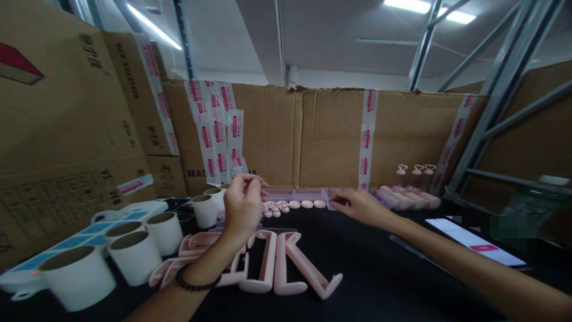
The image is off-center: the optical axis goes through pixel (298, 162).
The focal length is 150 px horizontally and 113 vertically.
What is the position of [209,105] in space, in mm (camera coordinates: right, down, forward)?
(-260, -221, 425)

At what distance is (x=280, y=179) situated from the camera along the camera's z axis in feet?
1.75

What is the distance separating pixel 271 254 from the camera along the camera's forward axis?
0.918ft

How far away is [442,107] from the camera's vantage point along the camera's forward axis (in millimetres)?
496

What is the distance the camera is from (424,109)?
493mm

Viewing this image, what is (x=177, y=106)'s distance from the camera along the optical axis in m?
0.42

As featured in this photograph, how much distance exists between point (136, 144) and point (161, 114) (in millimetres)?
154

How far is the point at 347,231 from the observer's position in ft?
1.42

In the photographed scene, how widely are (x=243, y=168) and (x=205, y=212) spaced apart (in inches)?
8.18

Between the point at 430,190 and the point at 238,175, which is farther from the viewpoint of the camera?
the point at 430,190

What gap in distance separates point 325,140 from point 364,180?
26.3 cm

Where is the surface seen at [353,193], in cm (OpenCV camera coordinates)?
(11.7, 8.5, 30.8)

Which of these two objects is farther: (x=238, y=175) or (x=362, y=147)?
(x=362, y=147)

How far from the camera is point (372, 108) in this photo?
0.47 metres

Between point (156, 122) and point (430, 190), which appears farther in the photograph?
point (430, 190)

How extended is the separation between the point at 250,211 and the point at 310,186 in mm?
366

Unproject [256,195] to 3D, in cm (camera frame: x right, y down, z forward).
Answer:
(-6.6, 6.8, 23.0)

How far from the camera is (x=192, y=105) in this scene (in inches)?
16.57

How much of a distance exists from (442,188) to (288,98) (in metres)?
0.78

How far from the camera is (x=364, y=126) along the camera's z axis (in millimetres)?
497

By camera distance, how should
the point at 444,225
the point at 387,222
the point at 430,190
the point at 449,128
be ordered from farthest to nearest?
the point at 430,190
the point at 449,128
the point at 444,225
the point at 387,222

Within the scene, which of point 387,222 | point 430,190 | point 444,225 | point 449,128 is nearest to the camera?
point 387,222

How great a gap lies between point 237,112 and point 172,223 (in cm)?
39.7
